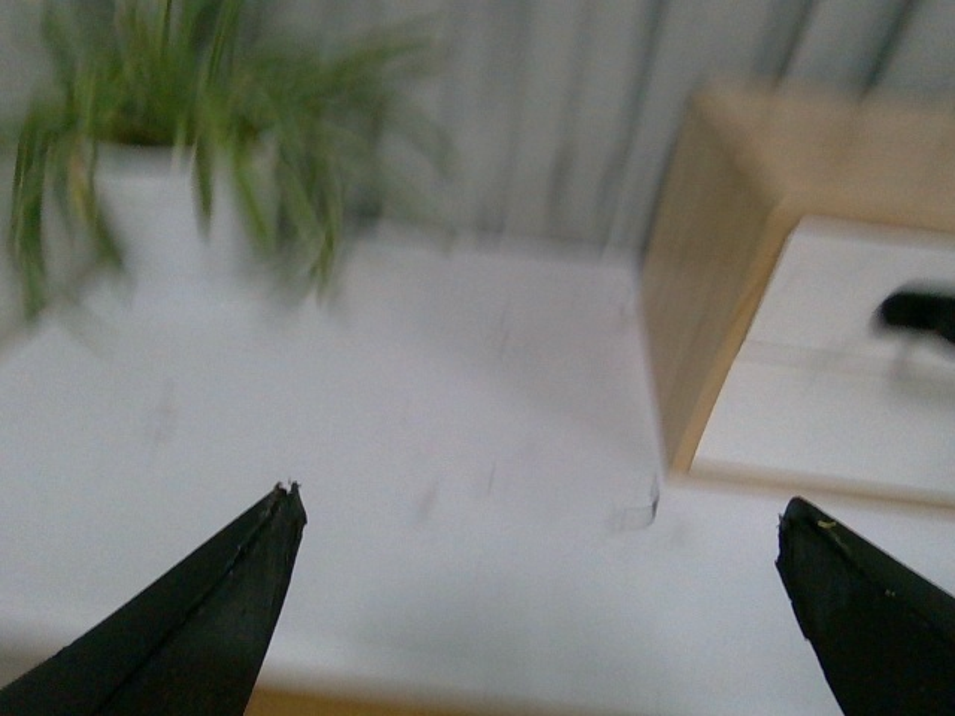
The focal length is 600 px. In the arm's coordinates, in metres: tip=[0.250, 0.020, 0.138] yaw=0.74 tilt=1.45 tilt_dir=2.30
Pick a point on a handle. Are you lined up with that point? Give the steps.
Handle: pixel (916, 313)
Going straight down, the gripper lands: below the picture
Error right in the picture: about 0.234 m
Error up in the picture: about 0.202 m
Picture right, in the arm's axes = (cos(yaw), sin(yaw)) = (cos(0.74), sin(0.74)) = (0.738, 0.674)
Picture up, in the arm's axes = (-sin(yaw), cos(yaw)) = (-0.674, 0.738)
Move = error right * picture right + error up * picture up = 0.234 * (0.738, 0.674) + 0.202 * (-0.674, 0.738) = (0.037, 0.307) m
Goal = tip + move = (0.250, 0.020) + (0.037, 0.307) = (0.287, 0.327) m
Distance to move = sqrt(0.037^2 + 0.307^2) = 0.309 m
Lined up (within 0.02 m)? 0.309 >= 0.02, so no
